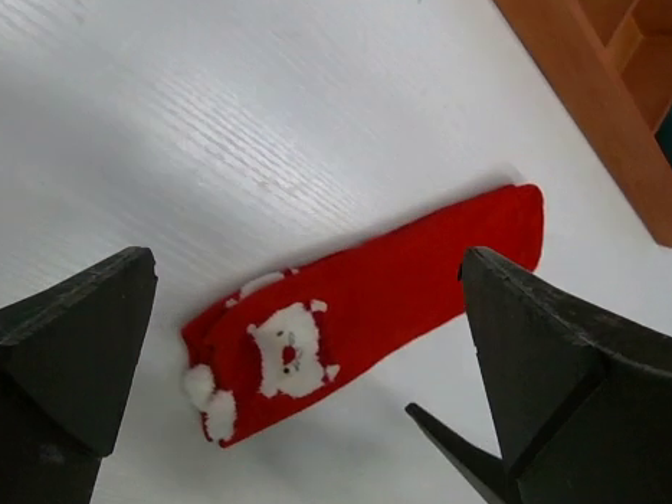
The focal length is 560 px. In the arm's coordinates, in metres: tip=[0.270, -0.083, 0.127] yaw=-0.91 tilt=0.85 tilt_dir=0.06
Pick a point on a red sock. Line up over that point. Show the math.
Red sock: pixel (298, 333)
Where the gripper would land: (168, 185)
Offset right in the picture ≈ 0.057 m
Offset up in the picture ≈ -0.083 m
Picture right, in the arm's axes = (cos(yaw), sin(yaw)) = (cos(-0.91), sin(-0.91)) = (0.614, -0.790)
Picture up, in the arm's axes = (-sin(yaw), cos(yaw)) = (0.790, 0.614)
Move = offset right · picture right + offset up · picture up = 0.057 · (0.614, -0.790) + (-0.083) · (0.790, 0.614) = (-0.031, -0.096) m
Goal = tip + move = (0.270, -0.083) + (-0.031, -0.096) = (0.239, -0.179) m
Length of the move = √((-0.031)² + (-0.096)²) = 0.101 m
Lined up before moving (within 0.02 m)? 0.101 ≥ 0.02, so no
